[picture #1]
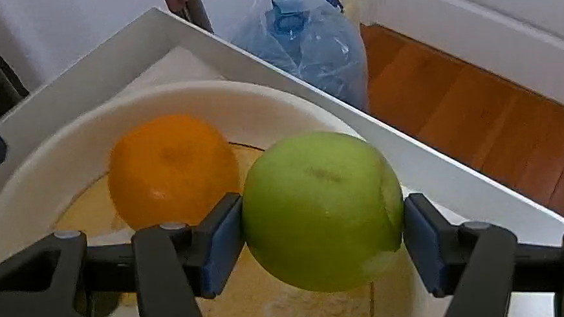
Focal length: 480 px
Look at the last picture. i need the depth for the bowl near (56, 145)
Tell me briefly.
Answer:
0.217m from the camera.
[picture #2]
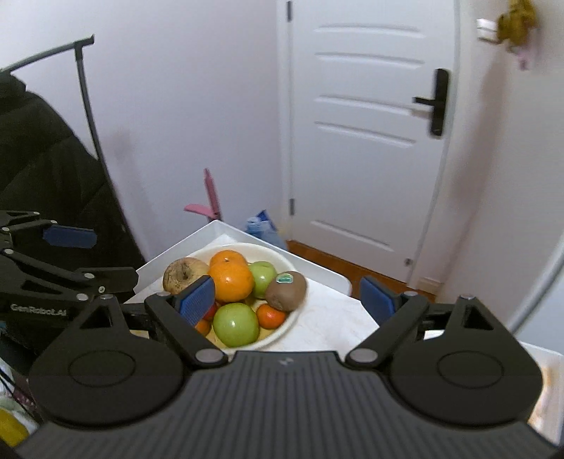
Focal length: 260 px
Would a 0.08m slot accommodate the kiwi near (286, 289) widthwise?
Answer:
Yes
